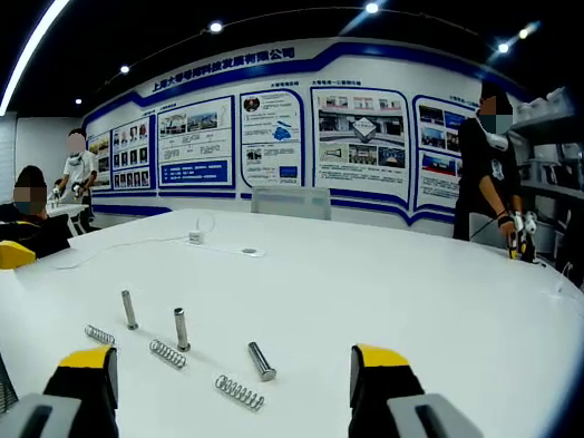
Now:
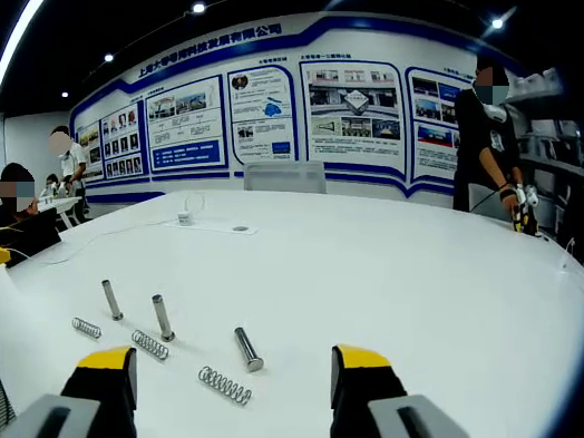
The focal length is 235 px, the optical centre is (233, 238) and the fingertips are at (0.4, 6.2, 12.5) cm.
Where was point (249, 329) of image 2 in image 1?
[261, 344]
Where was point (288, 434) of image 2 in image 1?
[299, 436]
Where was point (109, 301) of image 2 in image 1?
[127, 311]
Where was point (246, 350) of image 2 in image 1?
[260, 362]
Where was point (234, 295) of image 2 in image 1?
[247, 312]
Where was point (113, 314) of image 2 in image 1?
[128, 324]
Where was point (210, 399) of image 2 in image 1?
[225, 405]
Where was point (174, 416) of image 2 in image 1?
[192, 419]
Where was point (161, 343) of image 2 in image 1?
[178, 353]
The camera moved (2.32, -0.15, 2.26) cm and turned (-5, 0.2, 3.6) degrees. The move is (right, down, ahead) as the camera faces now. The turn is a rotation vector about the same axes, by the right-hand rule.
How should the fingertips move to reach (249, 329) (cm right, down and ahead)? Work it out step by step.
Same point in image 1: (261, 344)
Lens distortion: too large to triangulate
Depth by eye ≈ 26.1 cm
Right of the camera ≈ 1.8 cm
Down from the camera ≈ 10.7 cm
From the fingertips = (right, down, depth) - fingertips = (1.8, 10.7, 26.1) - (0.4, 6.2, 12.5) = (1.4, 4.5, 13.6) cm
Is that point where the fingertips would close? no
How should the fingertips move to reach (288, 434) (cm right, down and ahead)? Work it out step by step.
Same point in image 1: (299, 436)
Lens distortion: too large to triangulate
Depth by eye ≈ 13.3 cm
Right of the camera ≈ 4.3 cm
Down from the camera ≈ 15.3 cm
From the fingertips = (right, down, depth) - fingertips = (4.3, 15.3, 13.3) - (0.4, 6.2, 12.5) = (3.9, 9.1, 0.8) cm
Is that point where the fingertips would close? no
